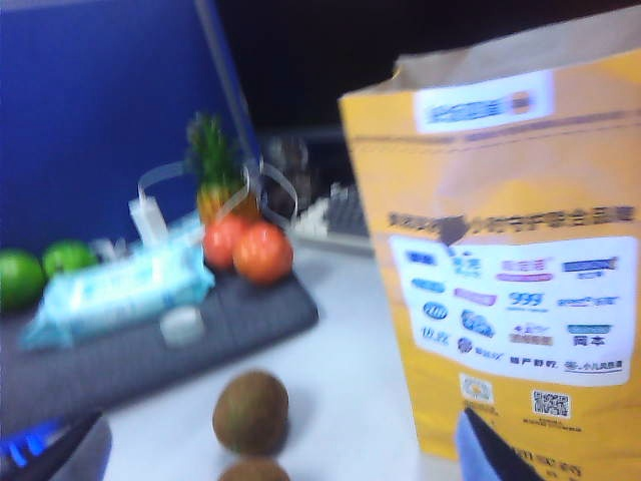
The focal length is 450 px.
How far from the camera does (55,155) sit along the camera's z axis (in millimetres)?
753

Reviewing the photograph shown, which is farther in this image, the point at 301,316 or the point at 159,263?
the point at 159,263

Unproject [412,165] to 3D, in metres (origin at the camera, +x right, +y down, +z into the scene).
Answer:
(0.044, -0.037, 0.232)

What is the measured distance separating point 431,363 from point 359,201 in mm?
452

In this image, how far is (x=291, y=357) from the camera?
492 mm

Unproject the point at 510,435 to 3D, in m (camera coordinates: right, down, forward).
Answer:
(0.118, 0.126, 0.293)

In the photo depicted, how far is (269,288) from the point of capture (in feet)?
1.933

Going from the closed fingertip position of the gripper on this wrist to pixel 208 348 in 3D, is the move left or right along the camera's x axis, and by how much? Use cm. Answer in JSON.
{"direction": "left", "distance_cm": 12.0}

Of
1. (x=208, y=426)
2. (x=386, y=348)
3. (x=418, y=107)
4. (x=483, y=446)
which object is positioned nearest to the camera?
(x=483, y=446)

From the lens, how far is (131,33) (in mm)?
806

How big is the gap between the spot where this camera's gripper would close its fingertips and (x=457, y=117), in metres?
0.158

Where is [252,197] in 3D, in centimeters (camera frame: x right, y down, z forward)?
(-11.9, -6.7, 73.7)

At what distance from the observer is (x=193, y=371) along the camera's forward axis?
48.6 cm

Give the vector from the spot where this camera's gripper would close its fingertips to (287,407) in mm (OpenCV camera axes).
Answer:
(-25, 111, 308)

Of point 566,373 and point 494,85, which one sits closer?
point 494,85

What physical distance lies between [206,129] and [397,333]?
1.693ft

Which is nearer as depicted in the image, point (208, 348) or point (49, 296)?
point (208, 348)

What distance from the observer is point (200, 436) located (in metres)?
0.416

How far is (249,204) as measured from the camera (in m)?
0.735

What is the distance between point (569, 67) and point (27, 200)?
0.802 metres

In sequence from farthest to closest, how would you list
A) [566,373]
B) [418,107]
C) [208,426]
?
[208,426] > [566,373] > [418,107]

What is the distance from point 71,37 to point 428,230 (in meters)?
0.758

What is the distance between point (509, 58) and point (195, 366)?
1.333 feet

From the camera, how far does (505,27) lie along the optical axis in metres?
0.443

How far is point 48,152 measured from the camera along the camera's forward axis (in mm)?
746

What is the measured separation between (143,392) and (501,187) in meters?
0.419

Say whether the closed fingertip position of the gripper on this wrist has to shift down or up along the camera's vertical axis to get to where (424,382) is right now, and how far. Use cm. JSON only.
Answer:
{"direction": "down", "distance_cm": 6.1}
